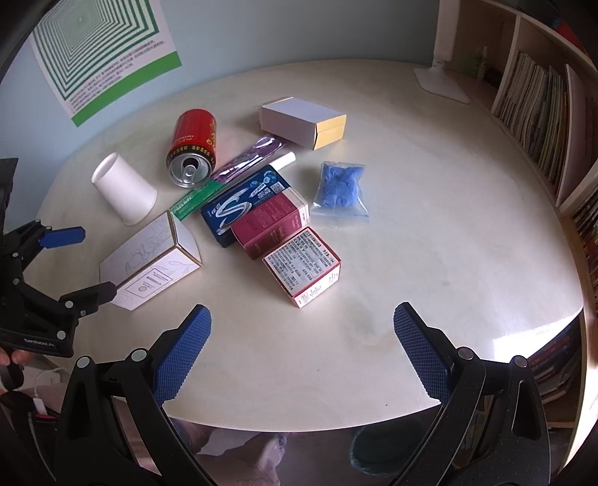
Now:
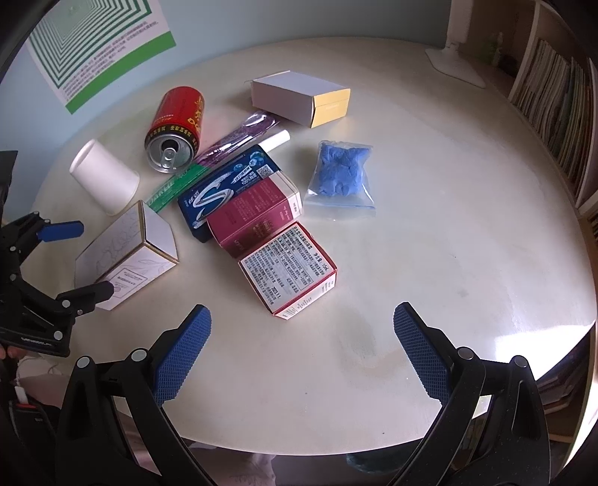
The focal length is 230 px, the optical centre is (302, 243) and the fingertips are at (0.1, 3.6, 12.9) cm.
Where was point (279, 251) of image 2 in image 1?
[295, 249]
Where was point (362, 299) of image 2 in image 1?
[362, 290]
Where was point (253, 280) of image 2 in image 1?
[275, 272]
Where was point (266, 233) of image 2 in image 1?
[280, 238]
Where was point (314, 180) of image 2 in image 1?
[318, 195]
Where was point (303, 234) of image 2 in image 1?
[313, 236]
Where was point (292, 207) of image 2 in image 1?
[301, 217]
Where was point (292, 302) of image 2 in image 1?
[307, 288]
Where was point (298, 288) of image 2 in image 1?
[311, 276]
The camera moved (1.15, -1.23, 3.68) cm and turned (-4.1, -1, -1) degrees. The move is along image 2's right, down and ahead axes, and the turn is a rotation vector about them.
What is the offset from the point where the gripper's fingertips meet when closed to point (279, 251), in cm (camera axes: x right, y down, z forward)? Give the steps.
Match in image 1: (295, 249)
Lens distortion: small
Without the rotation = (295, 249) rotated by (4.1, 1, 1) degrees = (299, 232)
Parallax in x = 299 - 279 = 20 px
Pixels from centre = 299 - 302 = -3 px
Depth = (focal length * move right - pixels from centre * move ahead) / parallax = (230 * 1.15 - (-3) * 3.68) / 20 = (264.5 - (-11.04)) / 20 = 275.54 / 20 = 13.8 cm
Right of the camera = (x - centre x) * depth / focal length = (279 - 302) * 13.8 / 230 = -1.4 cm
Down from the camera = (y - centre y) * depth / focal length = (251 - 243) * 13.8 / 230 = 0.5 cm
From the fingertips = (right, down, depth) - fingertips = (-1.4, 0.5, 13.8) - (0.1, 3.6, 12.9) = (-1.5, -3.1, 0.9) cm
Would closing now pinch that exact spot? no
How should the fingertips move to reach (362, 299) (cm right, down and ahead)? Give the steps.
Match in image 1: (362, 290)
Lens distortion: small
Without the rotation = (362, 290) rotated by (4.1, 1, 1) degrees = (365, 274)
Parallax in y = 274 - 299 = -25 px
Pixels from centre = 274 - 243 = 31 px
Depth = (focal length * move down - pixels from centre * move ahead) / parallax = (230 * (-1.23) - 31 * 3.68) / (-25) = (-282.9 - 114.08) / (-25) = -396.98 / (-25) = 15.9 cm
Right of the camera ~ 4.4 cm
Down from the camera ~ 4.1 cm
From the fingertips = (right, down, depth) - fingertips = (4.4, 4.1, 15.9) - (0.1, 3.6, 12.9) = (4.3, 0.5, 3.0) cm
Would closing now pinch that exact spot? no
